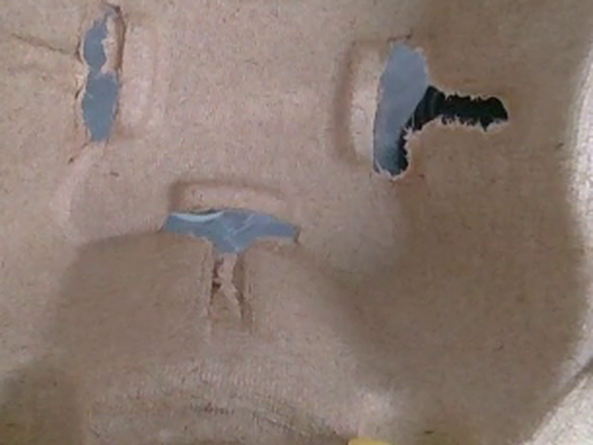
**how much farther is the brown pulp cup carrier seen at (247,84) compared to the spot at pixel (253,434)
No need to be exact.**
approximately 3 centimetres

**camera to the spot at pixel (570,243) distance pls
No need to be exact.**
approximately 9 centimetres

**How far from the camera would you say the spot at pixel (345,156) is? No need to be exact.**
approximately 12 centimetres

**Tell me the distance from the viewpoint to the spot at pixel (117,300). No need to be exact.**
approximately 10 centimetres

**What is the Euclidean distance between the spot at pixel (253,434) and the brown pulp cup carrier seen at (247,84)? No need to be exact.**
approximately 5 centimetres

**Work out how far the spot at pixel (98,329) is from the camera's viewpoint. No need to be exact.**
approximately 10 centimetres

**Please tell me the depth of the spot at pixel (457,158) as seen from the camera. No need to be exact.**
approximately 11 centimetres

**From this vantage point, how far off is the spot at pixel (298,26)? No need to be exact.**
approximately 11 centimetres

